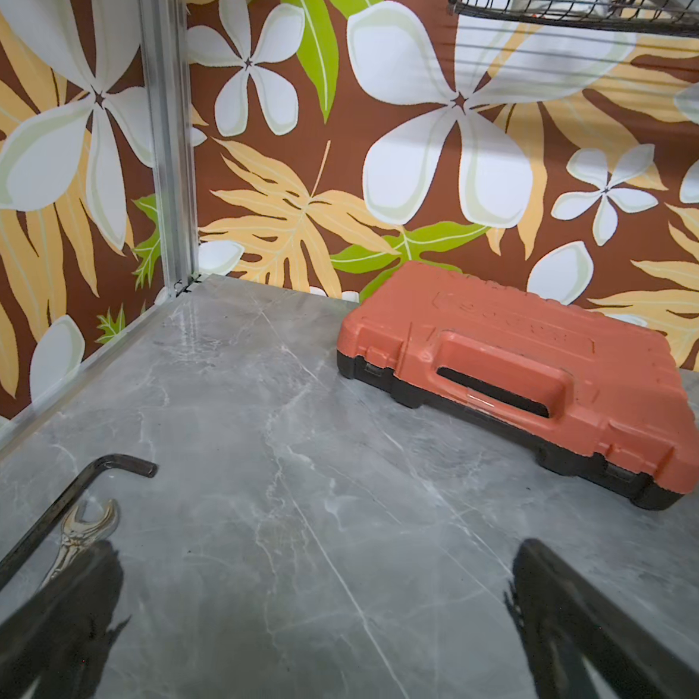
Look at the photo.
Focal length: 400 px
(1) gripper pushed 20 cm where it points... still short of the black hex key at <19, 552>? (Y/N)
Solution: N
(2) gripper pushed 30 cm where it points... still short of the orange toolcase at <524, 381>? (Y/N)
Solution: N
(3) is the orange toolcase at <524, 381> more right than the gripper fingers
(Y/N)
Solution: Y
(4) Find the left/right offset of the black hex key at <19, 552> relative to the tips of the gripper. (in centimetres) A rough figure will do. Count right as positive.
Solution: -16
